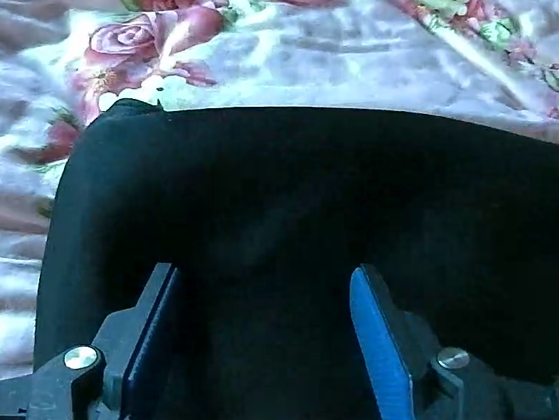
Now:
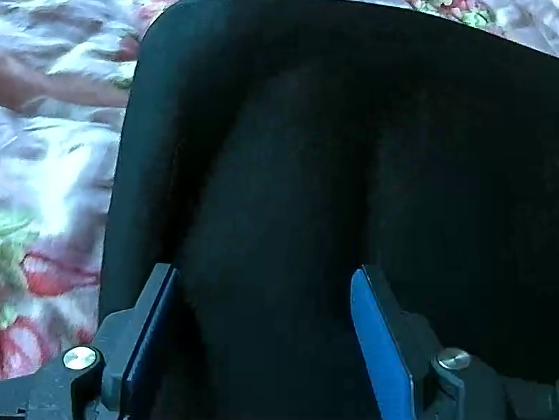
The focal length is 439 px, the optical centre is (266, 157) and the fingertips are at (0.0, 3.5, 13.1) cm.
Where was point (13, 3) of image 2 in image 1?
out of view
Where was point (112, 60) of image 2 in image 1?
[35, 164]
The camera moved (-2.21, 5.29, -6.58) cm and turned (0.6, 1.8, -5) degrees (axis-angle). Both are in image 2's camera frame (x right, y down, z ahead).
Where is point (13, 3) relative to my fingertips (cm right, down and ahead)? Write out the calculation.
In image 1: out of view, so can't triangulate
Depth ~ 24.8 cm
Right of the camera ~ -17.1 cm
Down from the camera ~ -10.4 cm
Offset = (right, down, depth) - fingertips = (-17.1, -10.4, 24.8) - (0.0, 3.5, 13.1) = (-17.1, -13.9, 11.7) cm
Is that point where the fingertips would close? no
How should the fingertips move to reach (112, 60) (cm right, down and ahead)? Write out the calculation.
In image 1: (35, 164)
Lens distortion: too large to triangulate
Depth ~ 25.0 cm
Right of the camera ~ -9.4 cm
Down from the camera ~ -5.9 cm
Offset = (right, down, depth) - fingertips = (-9.4, -5.9, 25.0) - (0.0, 3.5, 13.1) = (-9.4, -9.4, 11.9) cm
Is that point where the fingertips would close? no
